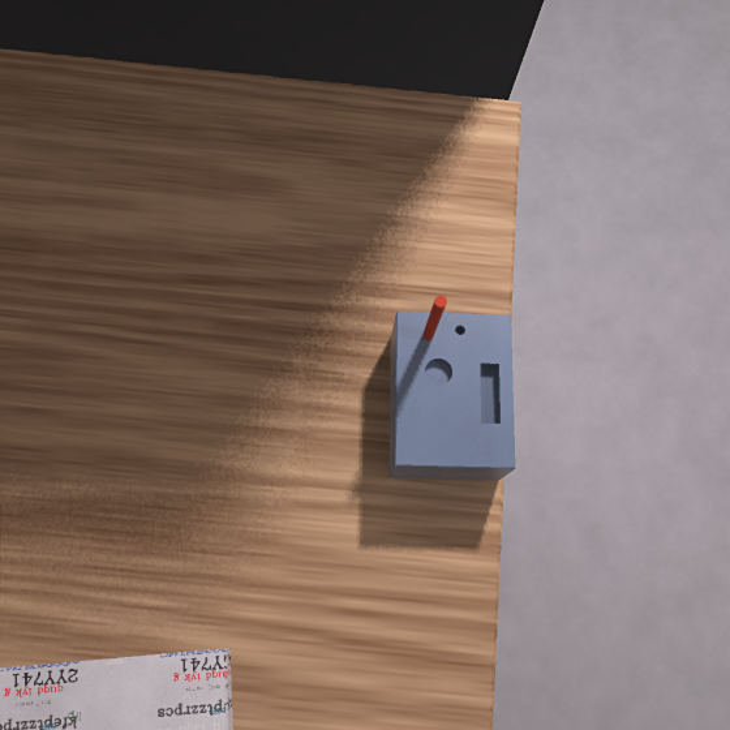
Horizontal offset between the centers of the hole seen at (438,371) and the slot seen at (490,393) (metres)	0.026 m
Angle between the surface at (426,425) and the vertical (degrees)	90°
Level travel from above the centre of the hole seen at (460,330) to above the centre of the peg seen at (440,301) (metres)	0.016 m
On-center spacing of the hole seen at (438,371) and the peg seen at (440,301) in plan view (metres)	0.018 m
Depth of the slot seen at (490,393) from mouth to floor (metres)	0.006 m
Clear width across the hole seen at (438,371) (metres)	0.013 m
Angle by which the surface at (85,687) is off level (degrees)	0°
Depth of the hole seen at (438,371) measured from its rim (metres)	0.005 m
